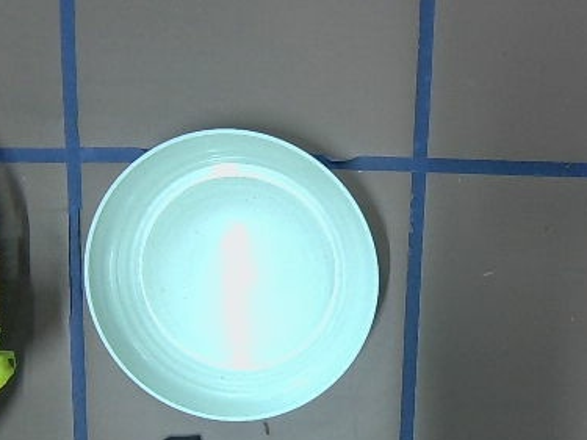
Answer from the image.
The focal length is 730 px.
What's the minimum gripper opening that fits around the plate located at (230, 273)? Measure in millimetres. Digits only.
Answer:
197
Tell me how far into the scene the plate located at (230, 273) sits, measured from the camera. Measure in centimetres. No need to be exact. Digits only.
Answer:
51
